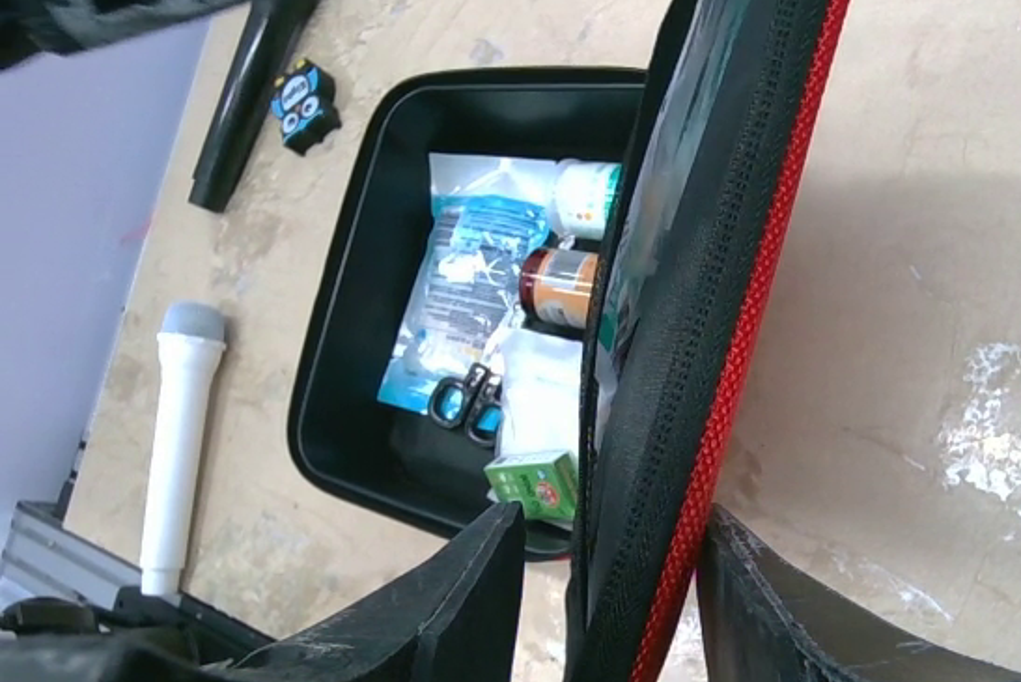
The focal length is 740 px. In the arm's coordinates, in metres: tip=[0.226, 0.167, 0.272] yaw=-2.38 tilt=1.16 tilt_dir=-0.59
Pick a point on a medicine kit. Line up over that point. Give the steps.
Medicine kit: at (557, 240)
Spot straight below the gripper: (605, 518)
Gap right in the picture ≈ -0.149 m
Gap up in the picture ≈ 0.202 m
Picture right, in the arm's axes = (cos(yaw), sin(yaw)) = (cos(-2.38), sin(-2.38)) = (-0.724, -0.690)
Picture up, in the arm's axes = (-sin(yaw), cos(yaw)) = (0.690, -0.724)
Move = gap right * picture right + gap up * picture up = -0.149 * (-0.724, -0.690) + 0.202 * (0.690, -0.724) = (0.247, -0.043) m
Target = tip + move = (0.226, 0.167) + (0.247, -0.043) = (0.473, 0.124) m
Distance to move = sqrt(0.247^2 + (-0.043)^2) = 0.251 m
Already lined up (within 0.02 m)? 0.251 >= 0.02, so no
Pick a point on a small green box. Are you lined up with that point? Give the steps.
Small green box: at (536, 479)
Spot straight below the gripper: (605, 518)
Gap right in the picture ≈ -0.146 m
Gap up in the picture ≈ 0.050 m
Picture right, in the arm's axes = (cos(yaw), sin(yaw)) = (cos(-2.38), sin(-2.38)) = (-0.724, -0.690)
Picture up, in the arm's axes = (-sin(yaw), cos(yaw)) = (0.690, -0.724)
Move = gap right * picture right + gap up * picture up = -0.146 * (-0.724, -0.690) + 0.050 * (0.690, -0.724) = (0.140, 0.065) m
Target = tip + move = (0.226, 0.167) + (0.140, 0.065) = (0.366, 0.232) m
Distance to move = sqrt(0.140^2 + 0.065^2) = 0.154 m
Lined up (within 0.02 m)? 0.154 >= 0.02, so no
